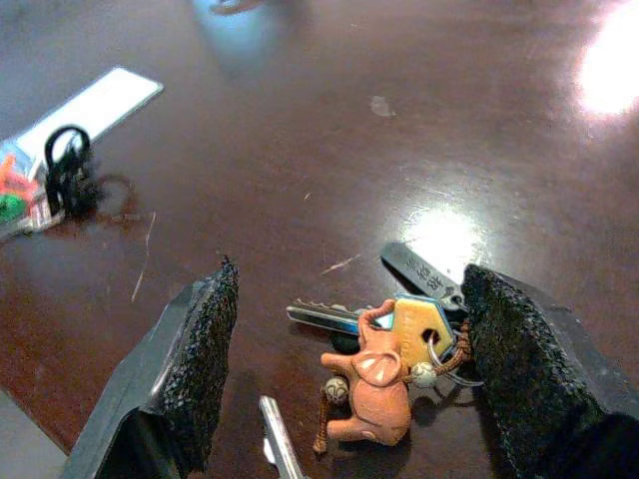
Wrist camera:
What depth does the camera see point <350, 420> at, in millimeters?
That's 99 mm.
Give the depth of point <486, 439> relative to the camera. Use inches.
Roughly 3.9 in.
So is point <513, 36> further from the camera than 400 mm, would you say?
no
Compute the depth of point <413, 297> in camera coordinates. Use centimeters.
11.4 cm from the camera.
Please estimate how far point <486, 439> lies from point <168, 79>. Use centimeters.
Somewhere around 26.1 cm.
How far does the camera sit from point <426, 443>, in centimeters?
10.2 cm.
